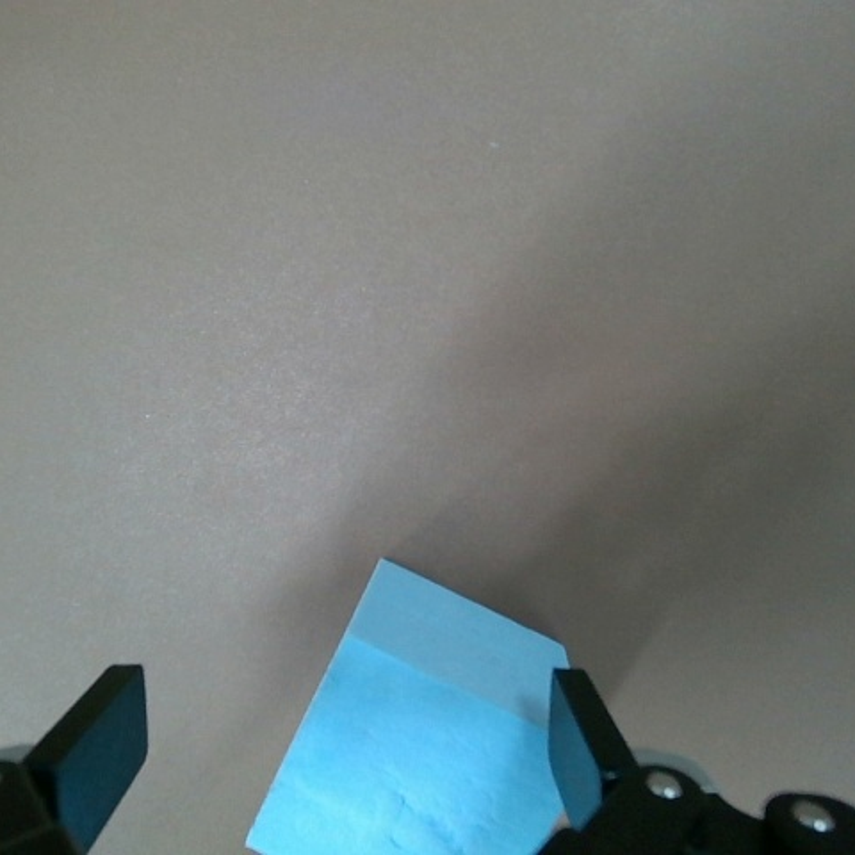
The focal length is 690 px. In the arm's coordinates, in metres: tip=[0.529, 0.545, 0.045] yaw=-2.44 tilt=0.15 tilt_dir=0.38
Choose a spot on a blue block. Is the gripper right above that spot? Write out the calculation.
Blue block: at (421, 741)
Going straight down, the gripper lands at: (354, 681)
Gap right in the picture ≈ 0.017 m
Gap up in the picture ≈ -0.006 m
Picture right, in the arm's axes = (cos(yaw), sin(yaw)) = (cos(-2.44), sin(-2.44)) = (-0.764, -0.645)
Picture up, in the arm's axes = (-sin(yaw), cos(yaw)) = (0.645, -0.764)
Move = gap right * picture right + gap up * picture up = 0.017 * (-0.764, -0.645) + (-0.006) * (0.645, -0.764) = (-0.017, -0.006) m
Goal = tip + move = (0.529, 0.545) + (-0.017, -0.006) = (0.512, 0.539) m
Length of the move = sqrt((-0.017)^2 + (-0.006)^2) = 0.018 m
Lined up (within 0.02 m)? 0.018 < 0.02, so yes
